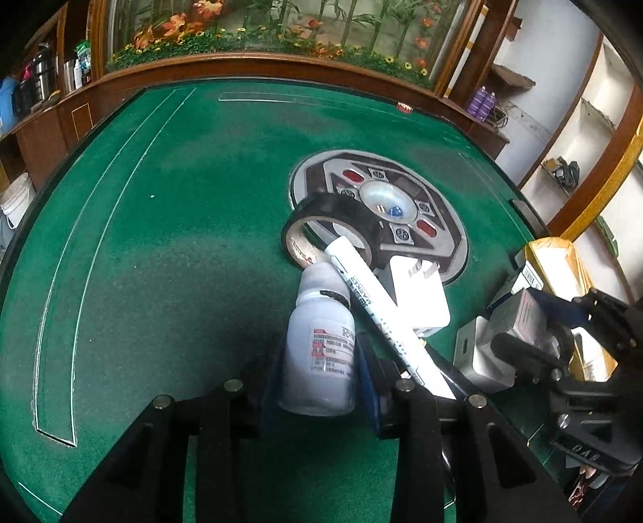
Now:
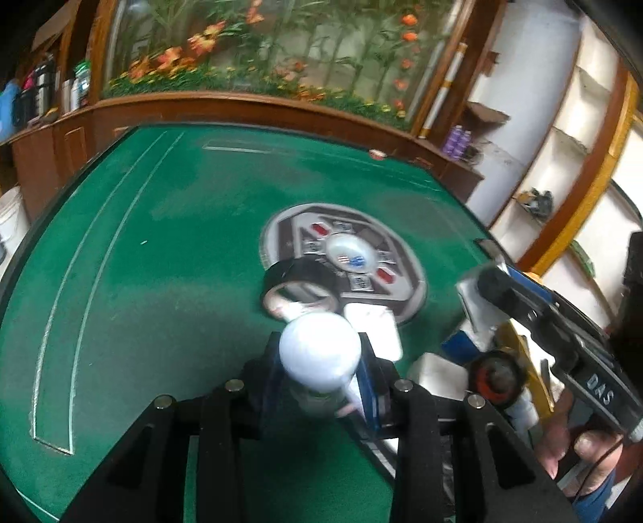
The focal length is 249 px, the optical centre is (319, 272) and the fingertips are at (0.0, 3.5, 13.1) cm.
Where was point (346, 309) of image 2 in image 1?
[389, 262]
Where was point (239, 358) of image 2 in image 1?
[259, 316]
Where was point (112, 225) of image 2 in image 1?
[118, 184]
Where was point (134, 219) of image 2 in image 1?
[142, 175]
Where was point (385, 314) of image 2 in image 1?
[429, 271]
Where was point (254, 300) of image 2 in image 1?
[279, 249]
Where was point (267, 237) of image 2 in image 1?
[294, 183]
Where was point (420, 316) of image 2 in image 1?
[465, 274]
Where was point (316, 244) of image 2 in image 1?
[350, 191]
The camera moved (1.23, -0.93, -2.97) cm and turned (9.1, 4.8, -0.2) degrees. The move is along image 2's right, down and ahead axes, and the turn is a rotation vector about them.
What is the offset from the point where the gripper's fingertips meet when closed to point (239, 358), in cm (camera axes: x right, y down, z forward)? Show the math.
Same point in image 1: (259, 316)
Lens distortion: small
Without the rotation = (259, 316) rotated by (-9.1, -4.8, 0.2) degrees = (233, 360)
Parallax in x = 233 − 239 = -6 px, too small to triangulate
Estimated depth ≈ 15.9 cm
Right of the camera ≈ -5.5 cm
Down from the camera ≈ 6.0 cm
From the fingertips = (right, down, depth) − fingertips = (-5.5, 6.0, 15.9) − (0.0, 3.5, 13.1) = (-5.5, 2.5, 2.8) cm
Would the fingertips close on that exact spot? no
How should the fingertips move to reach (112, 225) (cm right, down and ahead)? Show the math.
Same point in image 1: (118, 184)
Lens distortion: too large to triangulate
Estimated depth ≈ 19.6 cm
Right of the camera ≈ -22.3 cm
Down from the camera ≈ -5.1 cm
From the fingertips = (right, down, depth) − fingertips = (-22.3, -5.1, 19.6) − (0.0, 3.5, 13.1) = (-22.3, -8.6, 6.5) cm
Would the fingertips close on that exact spot? no
